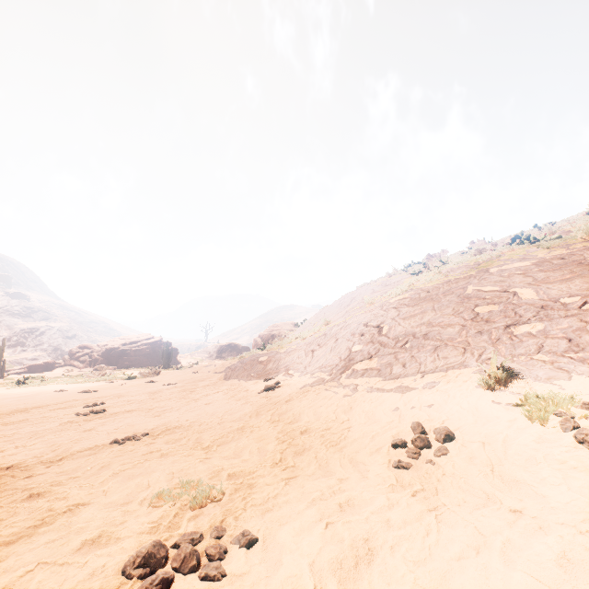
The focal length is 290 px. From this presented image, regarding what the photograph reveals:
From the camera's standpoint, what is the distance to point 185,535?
217 cm

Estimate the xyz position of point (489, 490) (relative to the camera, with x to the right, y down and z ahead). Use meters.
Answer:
(1.57, 1.58, 2.38)

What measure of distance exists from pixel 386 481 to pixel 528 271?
22.0 feet

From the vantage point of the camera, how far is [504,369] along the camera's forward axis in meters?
4.30

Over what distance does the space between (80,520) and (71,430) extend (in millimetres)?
4272

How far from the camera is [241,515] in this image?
243 cm

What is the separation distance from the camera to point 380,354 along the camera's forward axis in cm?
674

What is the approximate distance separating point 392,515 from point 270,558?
37.5 inches

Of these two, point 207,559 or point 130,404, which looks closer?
point 207,559

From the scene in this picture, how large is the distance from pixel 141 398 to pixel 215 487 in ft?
27.0

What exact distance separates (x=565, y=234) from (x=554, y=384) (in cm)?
979

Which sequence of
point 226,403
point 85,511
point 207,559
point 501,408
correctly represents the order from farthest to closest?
1. point 226,403
2. point 501,408
3. point 85,511
4. point 207,559

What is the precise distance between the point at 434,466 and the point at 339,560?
1459 millimetres

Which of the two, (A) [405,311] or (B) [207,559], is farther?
(A) [405,311]

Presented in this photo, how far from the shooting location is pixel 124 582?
5.82ft

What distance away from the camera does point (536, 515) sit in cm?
205

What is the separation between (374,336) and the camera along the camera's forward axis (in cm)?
773

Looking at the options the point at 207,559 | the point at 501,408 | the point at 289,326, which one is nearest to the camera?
the point at 207,559

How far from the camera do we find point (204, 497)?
111 inches

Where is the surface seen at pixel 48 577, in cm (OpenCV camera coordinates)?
(-155, 178, 186)

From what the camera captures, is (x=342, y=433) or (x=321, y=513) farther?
(x=342, y=433)

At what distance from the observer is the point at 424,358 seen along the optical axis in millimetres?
5797

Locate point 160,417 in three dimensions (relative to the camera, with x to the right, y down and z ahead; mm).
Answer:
(-2996, 2749, 6590)
